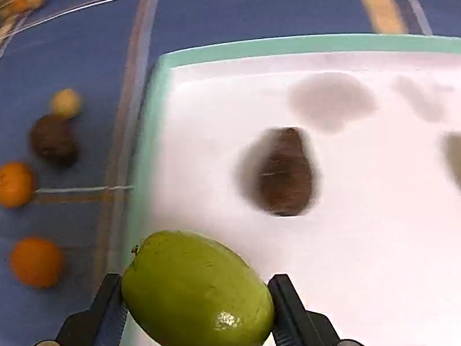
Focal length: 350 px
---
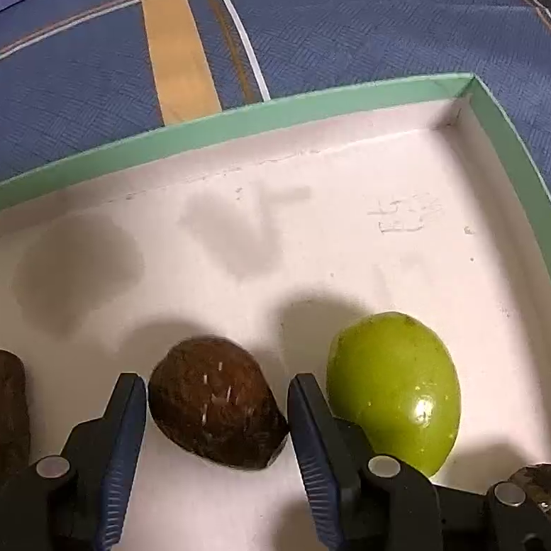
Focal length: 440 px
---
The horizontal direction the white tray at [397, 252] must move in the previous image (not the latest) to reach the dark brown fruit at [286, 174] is left.
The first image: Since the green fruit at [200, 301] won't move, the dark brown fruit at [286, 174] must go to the left in the image to meet it.
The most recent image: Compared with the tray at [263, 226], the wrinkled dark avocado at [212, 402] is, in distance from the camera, closer.
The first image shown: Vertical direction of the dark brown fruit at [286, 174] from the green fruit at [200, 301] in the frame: up
